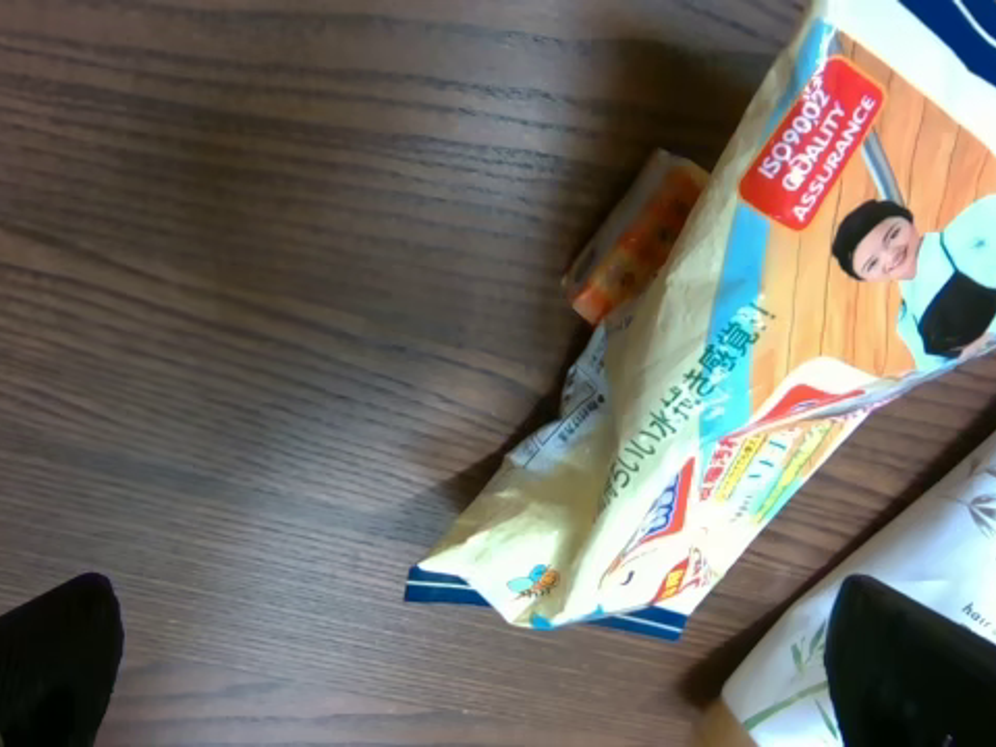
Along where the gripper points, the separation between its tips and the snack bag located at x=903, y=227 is 2.7 in.
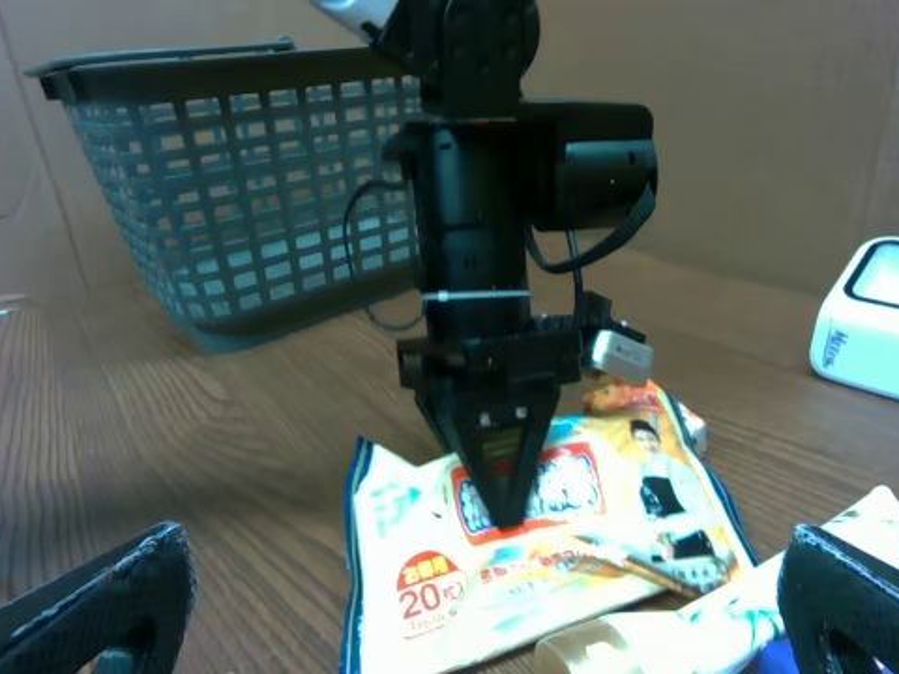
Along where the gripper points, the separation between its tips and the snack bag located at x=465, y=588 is 5.7 in.
